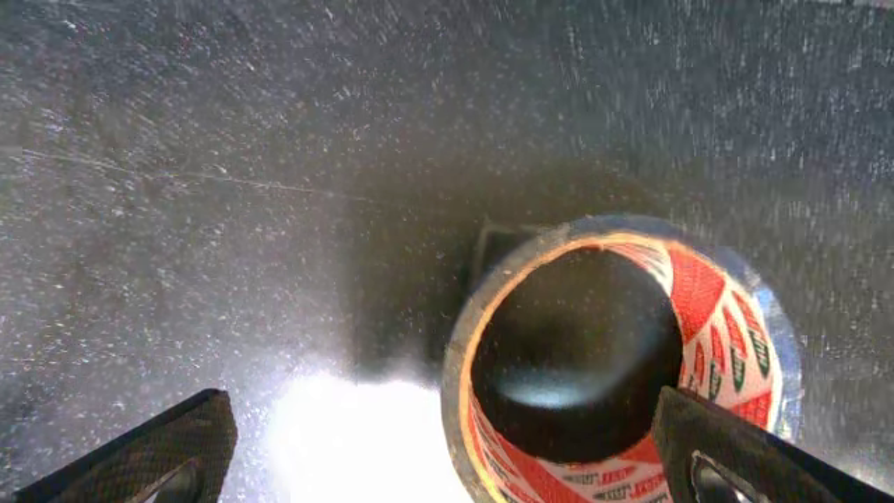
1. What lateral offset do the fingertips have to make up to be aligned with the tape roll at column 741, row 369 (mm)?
right 80mm
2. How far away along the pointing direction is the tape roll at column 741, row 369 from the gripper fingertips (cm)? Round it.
roughly 2cm
